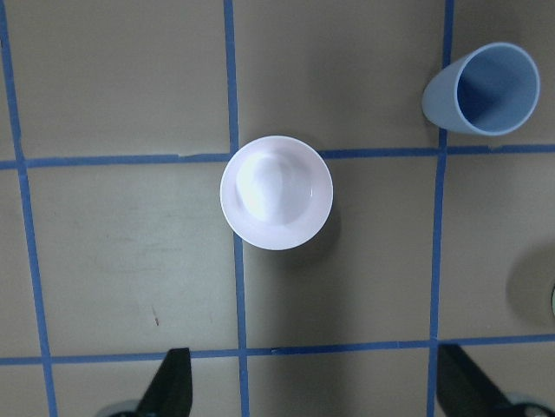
Q: What's the camera's distance to the surface at x=349, y=211 in meters? Format: JSON
A: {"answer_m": 0.478}
Q: depth of the surface at x=512, y=152
Report lengths in meters. Format: JSON
A: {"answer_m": 0.471}
Q: I'd like the distance from the camera to the surface at x=141, y=275. Report lengths in meters. Format: JSON
A: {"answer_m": 0.483}
Q: From this vantage point, how far off is the surface at x=150, y=353 in meters? Format: JSON
A: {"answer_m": 0.503}
Q: Please tell me the depth of the surface at x=167, y=332 as seen from the camera. Report lengths in meters. Format: JSON
A: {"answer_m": 0.499}
Q: what is distance of the surface at x=251, y=191 to the camera
Report lengths in meters. Format: JSON
A: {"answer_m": 0.461}
Q: distance from camera to the surface at x=324, y=375 in meters? Format: JSON
A: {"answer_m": 0.520}
